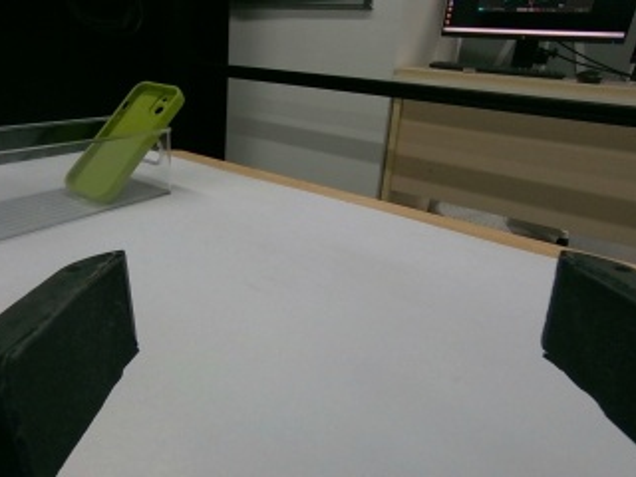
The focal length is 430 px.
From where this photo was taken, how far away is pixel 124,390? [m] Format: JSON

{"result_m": 0.209}

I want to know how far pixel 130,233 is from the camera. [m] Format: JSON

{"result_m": 0.377}

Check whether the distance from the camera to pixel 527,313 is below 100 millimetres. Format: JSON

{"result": false}

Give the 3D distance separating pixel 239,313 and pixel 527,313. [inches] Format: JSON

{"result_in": 7.9}

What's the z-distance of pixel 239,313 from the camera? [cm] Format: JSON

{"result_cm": 28.0}

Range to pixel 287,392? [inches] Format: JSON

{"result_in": 8.6}

